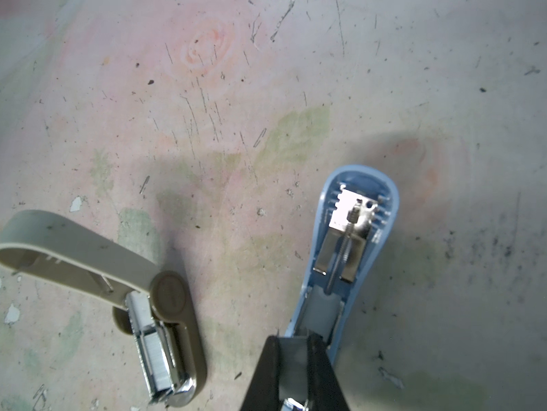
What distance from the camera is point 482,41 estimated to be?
0.11m

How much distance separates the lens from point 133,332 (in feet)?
0.42

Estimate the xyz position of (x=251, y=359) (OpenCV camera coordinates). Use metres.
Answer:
(-0.011, 0.078, 0.123)

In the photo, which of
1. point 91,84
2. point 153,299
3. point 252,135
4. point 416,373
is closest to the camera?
point 416,373

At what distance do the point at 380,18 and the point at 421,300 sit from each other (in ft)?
0.46

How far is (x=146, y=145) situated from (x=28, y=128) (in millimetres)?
127

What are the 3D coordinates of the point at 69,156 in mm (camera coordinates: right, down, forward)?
(-156, -35, 192)

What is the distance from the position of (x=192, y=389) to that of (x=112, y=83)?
0.20 meters

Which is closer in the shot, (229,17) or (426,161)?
(426,161)

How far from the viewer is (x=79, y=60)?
0.670ft

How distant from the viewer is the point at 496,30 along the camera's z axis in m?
0.11

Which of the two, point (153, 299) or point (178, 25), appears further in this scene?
point (178, 25)

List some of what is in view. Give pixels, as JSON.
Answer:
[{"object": "blue stapler", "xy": [350, 228]}]

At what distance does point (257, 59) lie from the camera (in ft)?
0.49

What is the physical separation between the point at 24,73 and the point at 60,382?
0.786ft

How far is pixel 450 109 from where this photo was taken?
10.9cm

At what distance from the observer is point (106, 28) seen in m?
0.20

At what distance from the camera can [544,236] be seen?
0.293ft
